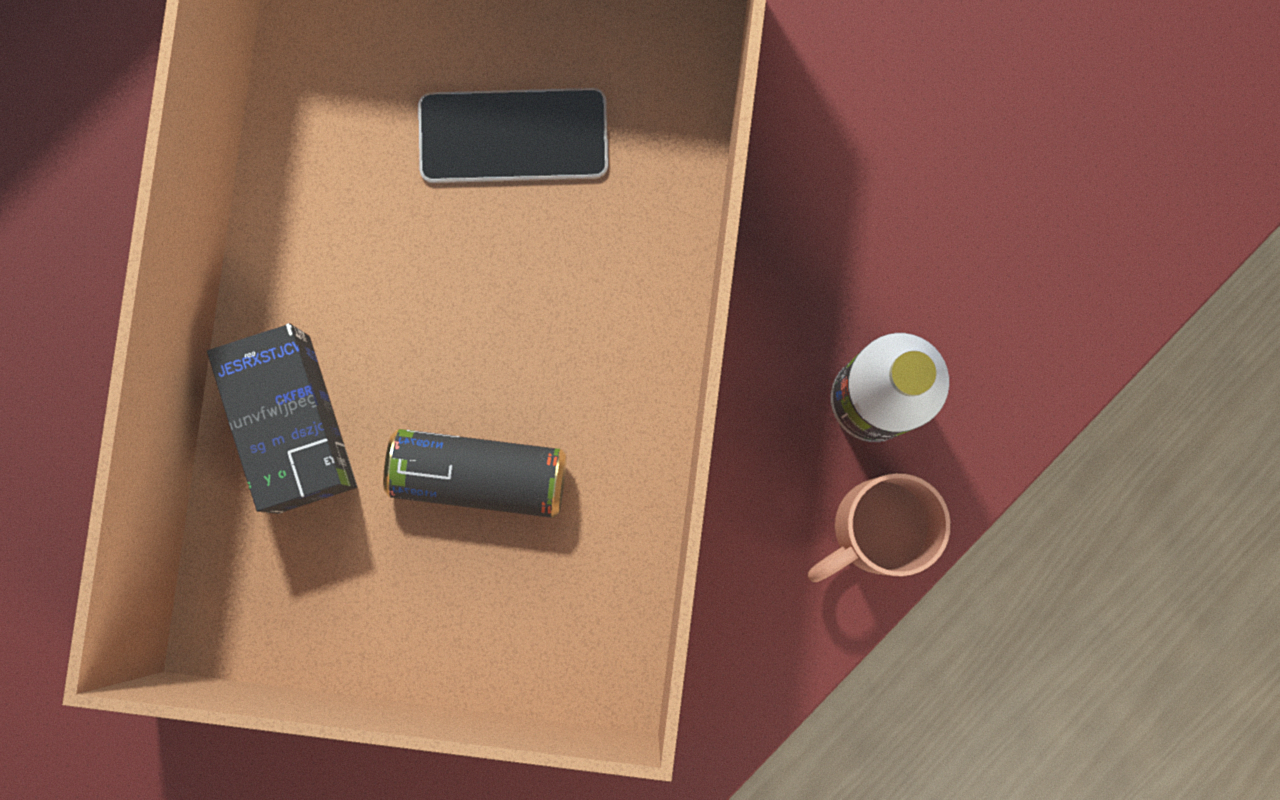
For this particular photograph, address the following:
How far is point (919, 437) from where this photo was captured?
1.42 metres

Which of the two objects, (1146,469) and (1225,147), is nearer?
(1225,147)

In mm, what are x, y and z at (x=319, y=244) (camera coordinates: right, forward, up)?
(-252, 1426, 122)

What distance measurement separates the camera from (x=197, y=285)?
4.456 ft

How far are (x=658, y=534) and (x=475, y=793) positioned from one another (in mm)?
244

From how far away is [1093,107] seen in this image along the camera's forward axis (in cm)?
143.7

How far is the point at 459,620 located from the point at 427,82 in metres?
0.42

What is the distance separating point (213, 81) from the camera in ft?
4.37

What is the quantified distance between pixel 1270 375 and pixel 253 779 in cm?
141.1

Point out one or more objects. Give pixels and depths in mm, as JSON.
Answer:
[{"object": "phone", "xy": [513, 135], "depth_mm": 1424}, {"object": "box", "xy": [282, 419], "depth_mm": 1333}]

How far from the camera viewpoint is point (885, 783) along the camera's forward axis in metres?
2.21

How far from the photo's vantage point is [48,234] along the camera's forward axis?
1.43 m

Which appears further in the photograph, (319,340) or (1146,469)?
(1146,469)

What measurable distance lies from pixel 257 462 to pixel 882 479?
45.8 cm

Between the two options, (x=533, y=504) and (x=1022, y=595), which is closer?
(x=533, y=504)

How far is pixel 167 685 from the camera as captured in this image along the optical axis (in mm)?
1304

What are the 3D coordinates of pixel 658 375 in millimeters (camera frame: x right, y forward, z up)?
(14, 1417, 19)

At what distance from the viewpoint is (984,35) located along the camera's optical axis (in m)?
1.44
